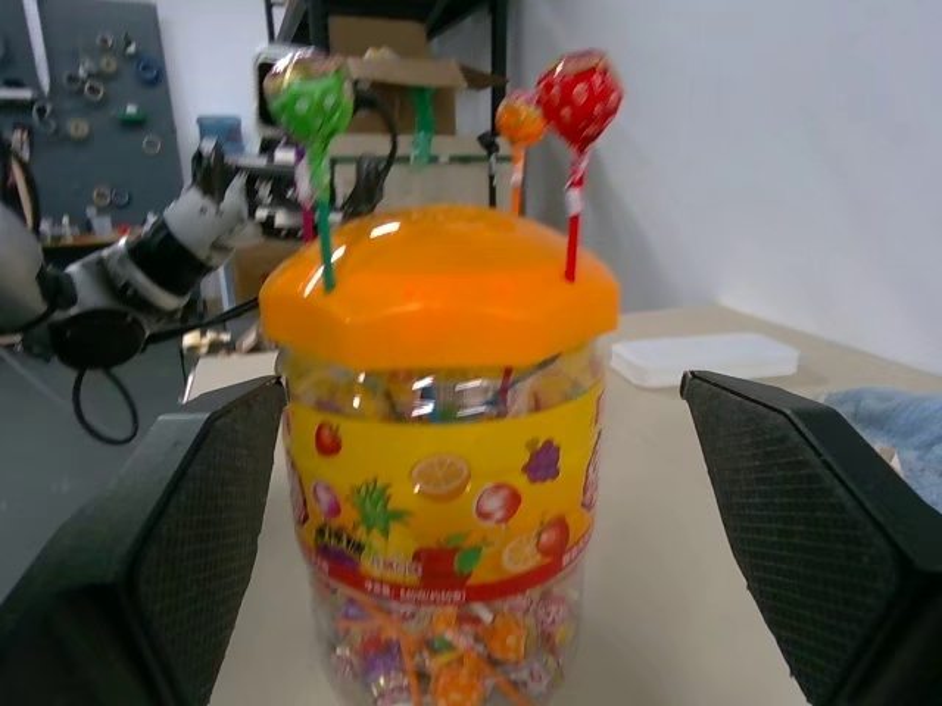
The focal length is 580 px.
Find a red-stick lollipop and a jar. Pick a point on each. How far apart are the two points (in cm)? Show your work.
Red-stick lollipop: pixel (580, 91), depth ≈ 18.1 cm
Jar: pixel (443, 375), depth ≈ 18.5 cm
Difference across the image ≈ 9.9 cm
Depth difference = 18.5 - 18.1 = 0.4 cm
Straight-line distance = √(difference across the image² + depth difference²) = √(9.9² + 0.4²) = 9.9 cm
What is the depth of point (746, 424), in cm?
8.2
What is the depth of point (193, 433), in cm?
7.2
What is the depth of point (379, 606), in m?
0.218
